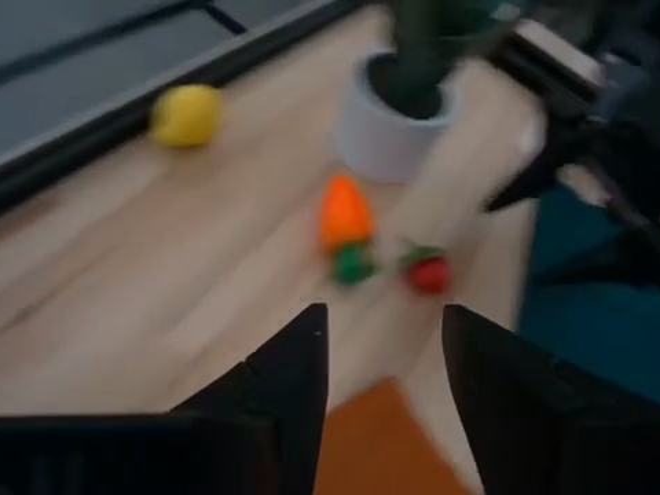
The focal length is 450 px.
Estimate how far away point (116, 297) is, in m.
0.282
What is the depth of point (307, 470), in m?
0.081
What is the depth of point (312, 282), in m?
0.330
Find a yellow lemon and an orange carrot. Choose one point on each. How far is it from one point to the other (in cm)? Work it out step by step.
Yellow lemon: at (186, 116), depth ≈ 33.6 cm
Orange carrot: at (345, 213), depth ≈ 33.1 cm
Difference in the image plane ≈ 14.2 cm
Depth difference = 33.6 - 33.1 = 0.5 cm
Total distance = sqrt(difference in the image plane^2 + depth difference^2) = sqrt(14.2^2 + 0.5^2) = 14.2 cm
